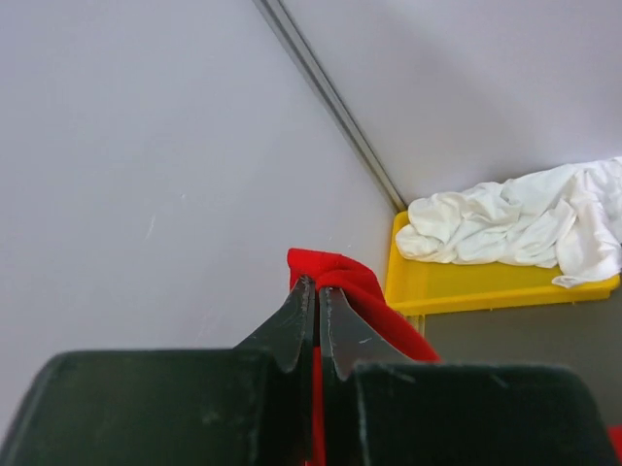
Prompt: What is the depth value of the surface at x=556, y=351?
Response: Roughly 22.8 inches.

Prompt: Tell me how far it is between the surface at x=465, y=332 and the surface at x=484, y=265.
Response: 5.4 inches

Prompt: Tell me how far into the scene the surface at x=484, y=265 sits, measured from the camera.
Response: The camera is 28.4 inches from the surface at x=484, y=265.

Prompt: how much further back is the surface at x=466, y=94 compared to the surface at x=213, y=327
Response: Something like 9.6 inches.

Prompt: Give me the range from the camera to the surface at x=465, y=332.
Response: Maybe 26.6 inches.

